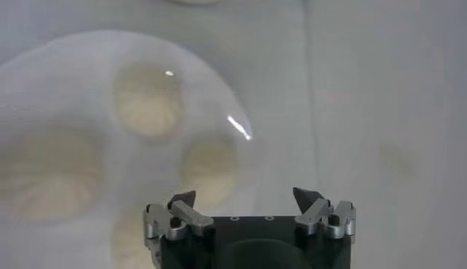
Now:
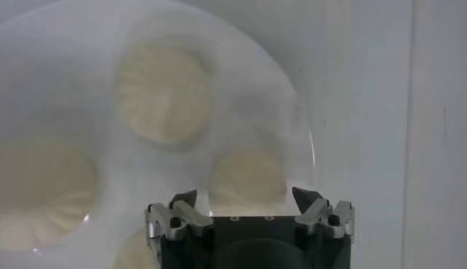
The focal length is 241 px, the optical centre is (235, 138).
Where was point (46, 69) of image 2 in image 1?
[66, 80]
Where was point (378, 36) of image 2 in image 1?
[289, 69]
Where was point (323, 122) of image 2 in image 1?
[259, 125]
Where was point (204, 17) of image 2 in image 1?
[178, 50]
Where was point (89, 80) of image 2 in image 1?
[96, 90]
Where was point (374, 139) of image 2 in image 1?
[294, 138]
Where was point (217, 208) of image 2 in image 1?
[189, 187]
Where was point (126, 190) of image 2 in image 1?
[122, 173]
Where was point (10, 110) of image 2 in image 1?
[37, 108]
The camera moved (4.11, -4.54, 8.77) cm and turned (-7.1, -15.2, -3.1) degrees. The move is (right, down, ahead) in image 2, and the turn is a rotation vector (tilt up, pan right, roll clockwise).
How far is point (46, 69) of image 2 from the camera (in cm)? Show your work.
Same point in image 1: (66, 80)
Lens distortion: small
Corrected for the turn = (66, 80) rotated by (7.1, 15.2, 3.1) degrees = (147, 50)
Disparity in x = 147 - 46 = 101 px
Pixels from centre = 147 - 235 = -88 px
Depth = (focal length * move right - pixels from centre * move ahead) / disparity = (241 * 4.11 - (-88) * 8.77) / 101 = (990.51 - (-771.76)) / 101 = 1762.27 / 101 = 17.4 cm
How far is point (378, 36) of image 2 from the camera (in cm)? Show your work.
Same point in image 1: (289, 69)
Lens distortion: small
Corrected for the turn = (289, 69) rotated by (7.1, 15.2, 3.1) degrees = (372, 31)
Disparity in x = 372 - 378 = -6 px, too small to triangulate
Depth by eye: about 30.8 cm
